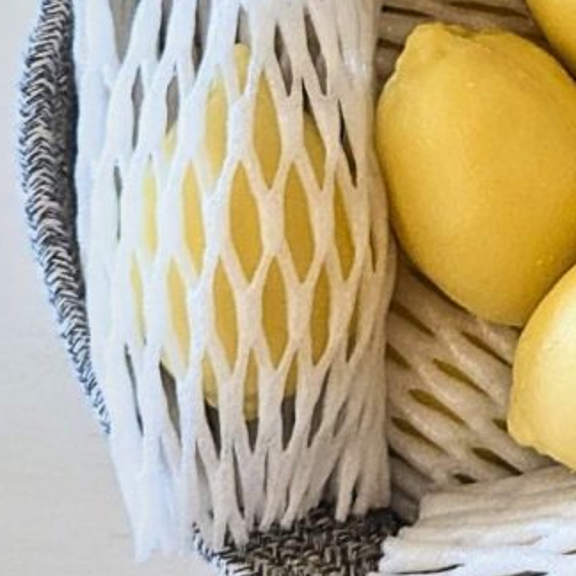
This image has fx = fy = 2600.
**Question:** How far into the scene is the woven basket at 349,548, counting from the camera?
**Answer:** Approx. 65.4 cm.

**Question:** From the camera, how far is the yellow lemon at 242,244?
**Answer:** Approx. 63.1 cm.

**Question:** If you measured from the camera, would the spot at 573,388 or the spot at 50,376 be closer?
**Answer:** The spot at 573,388.

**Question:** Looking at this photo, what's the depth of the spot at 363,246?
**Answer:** Approx. 64.0 cm.

